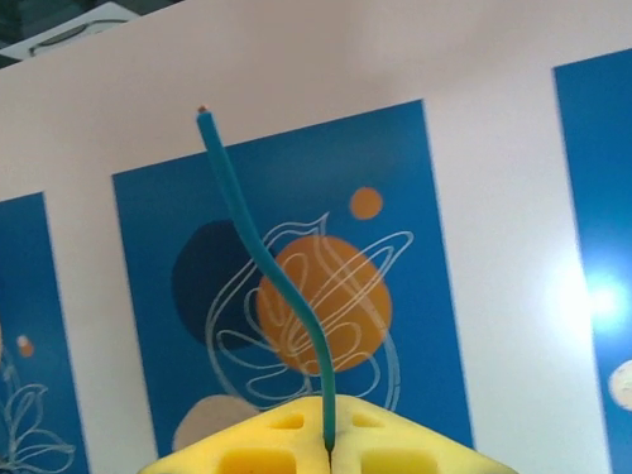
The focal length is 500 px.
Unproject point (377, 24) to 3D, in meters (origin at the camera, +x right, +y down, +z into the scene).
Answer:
(0.064, -0.223, 0.524)

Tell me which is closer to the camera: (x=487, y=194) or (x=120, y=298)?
(x=487, y=194)

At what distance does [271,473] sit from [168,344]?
60.9 centimetres

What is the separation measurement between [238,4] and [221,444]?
23.36 inches

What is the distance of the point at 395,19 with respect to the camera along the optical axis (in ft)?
1.696

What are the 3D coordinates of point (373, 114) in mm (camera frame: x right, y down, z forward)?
(61, -131, 531)

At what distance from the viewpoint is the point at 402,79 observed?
518 mm

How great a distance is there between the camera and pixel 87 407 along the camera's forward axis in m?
0.701

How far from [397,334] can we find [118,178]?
41.2 centimetres

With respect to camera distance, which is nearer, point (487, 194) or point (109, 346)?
point (487, 194)

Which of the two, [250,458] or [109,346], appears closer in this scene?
[250,458]

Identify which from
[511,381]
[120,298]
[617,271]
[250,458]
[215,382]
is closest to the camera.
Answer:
[250,458]

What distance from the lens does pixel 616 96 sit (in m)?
0.448

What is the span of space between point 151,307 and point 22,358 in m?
0.258

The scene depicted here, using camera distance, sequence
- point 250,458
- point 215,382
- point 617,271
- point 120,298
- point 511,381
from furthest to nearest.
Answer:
point 120,298 > point 215,382 > point 511,381 > point 617,271 > point 250,458

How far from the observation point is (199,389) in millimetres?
632

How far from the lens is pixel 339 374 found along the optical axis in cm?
56.2

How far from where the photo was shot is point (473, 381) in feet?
1.669

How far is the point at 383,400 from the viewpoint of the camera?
54.5 cm

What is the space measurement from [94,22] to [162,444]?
2987mm

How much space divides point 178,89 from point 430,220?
13.66 inches

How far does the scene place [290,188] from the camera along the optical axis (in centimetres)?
57.1

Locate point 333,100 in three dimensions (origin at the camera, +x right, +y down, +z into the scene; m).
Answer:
(0.019, -0.149, 0.546)
